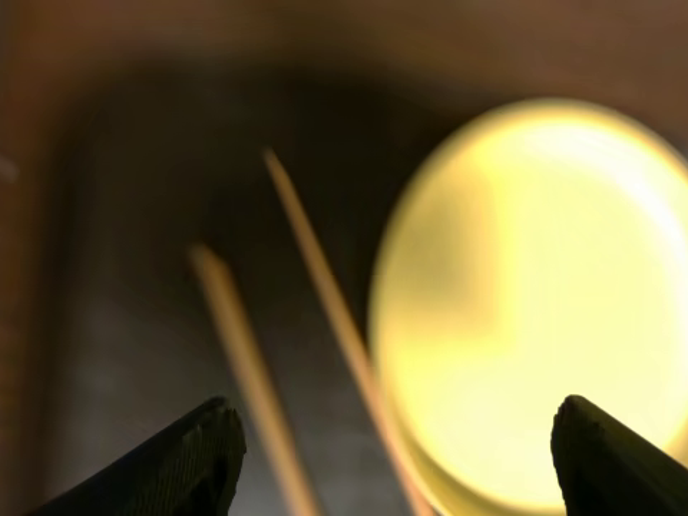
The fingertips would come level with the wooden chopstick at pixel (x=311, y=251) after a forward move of 4.1 inches.
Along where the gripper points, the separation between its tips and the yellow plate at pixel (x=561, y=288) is 4.9 inches.
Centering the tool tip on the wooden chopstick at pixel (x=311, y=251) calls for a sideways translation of 1.3 inches left.
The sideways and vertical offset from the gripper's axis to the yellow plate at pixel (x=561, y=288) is 3.2 inches right and 1.5 inches down.
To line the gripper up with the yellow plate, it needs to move 3.2 inches right.
